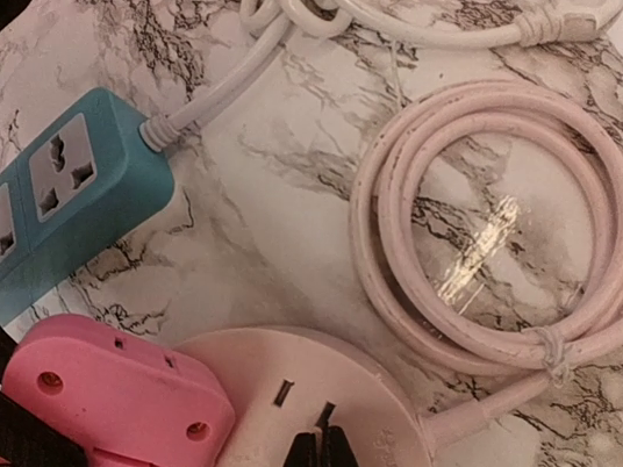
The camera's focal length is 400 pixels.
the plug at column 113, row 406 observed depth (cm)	7
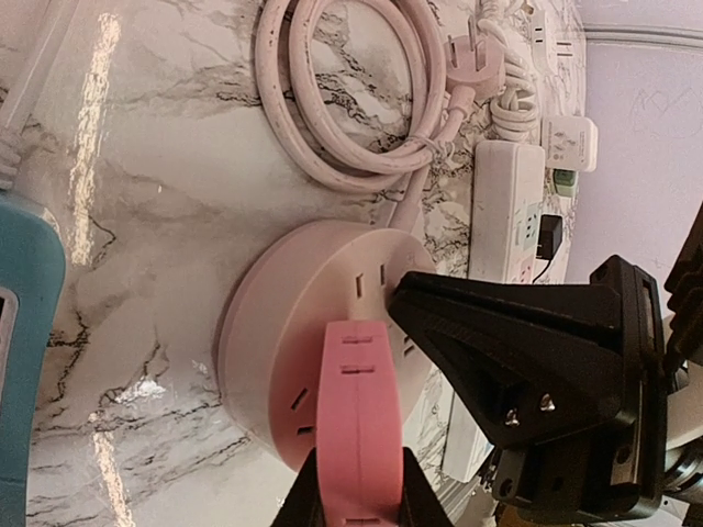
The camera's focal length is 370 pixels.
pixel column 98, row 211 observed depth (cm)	8
